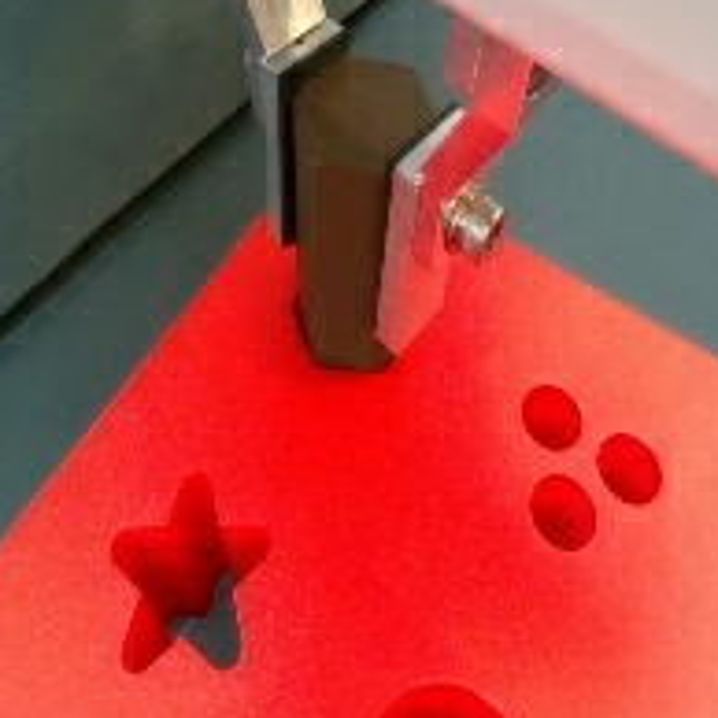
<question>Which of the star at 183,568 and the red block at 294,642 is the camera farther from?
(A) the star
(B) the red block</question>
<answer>A</answer>
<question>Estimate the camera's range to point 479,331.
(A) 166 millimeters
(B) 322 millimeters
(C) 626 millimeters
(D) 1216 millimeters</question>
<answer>A</answer>
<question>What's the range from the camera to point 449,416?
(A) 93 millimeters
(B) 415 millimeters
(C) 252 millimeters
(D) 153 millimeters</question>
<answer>D</answer>
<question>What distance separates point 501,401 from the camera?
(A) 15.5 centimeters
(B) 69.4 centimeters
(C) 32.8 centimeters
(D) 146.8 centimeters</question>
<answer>A</answer>
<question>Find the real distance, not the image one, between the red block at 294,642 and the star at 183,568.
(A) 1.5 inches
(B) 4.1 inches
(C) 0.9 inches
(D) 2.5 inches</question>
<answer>A</answer>
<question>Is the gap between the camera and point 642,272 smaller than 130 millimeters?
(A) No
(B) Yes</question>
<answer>A</answer>
